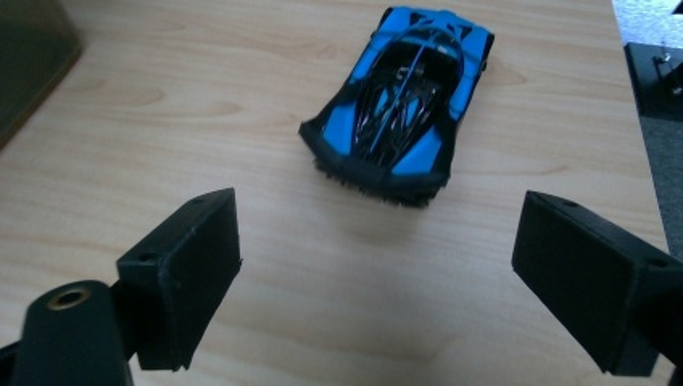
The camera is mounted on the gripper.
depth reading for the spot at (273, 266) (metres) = 0.158
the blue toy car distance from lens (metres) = 0.166
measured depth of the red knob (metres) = Can't see any red knob
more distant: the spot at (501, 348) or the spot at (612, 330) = spot at (501, 348)
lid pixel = No lid in view
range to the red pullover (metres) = No red pullover visible
